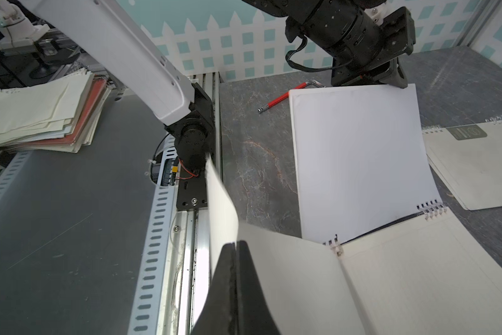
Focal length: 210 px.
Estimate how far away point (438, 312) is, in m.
0.261
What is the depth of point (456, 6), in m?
0.549
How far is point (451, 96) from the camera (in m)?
0.483
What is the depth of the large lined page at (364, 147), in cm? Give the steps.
Physical size ≈ 19.0 cm
Edges: (359, 86), (372, 229)
Size in the image = √((372 - 359)² + (229 - 86)²) = 144 px
Depth = focal length · physical size / size in the image = 210 · 19.0 / 144 = 27.7 cm
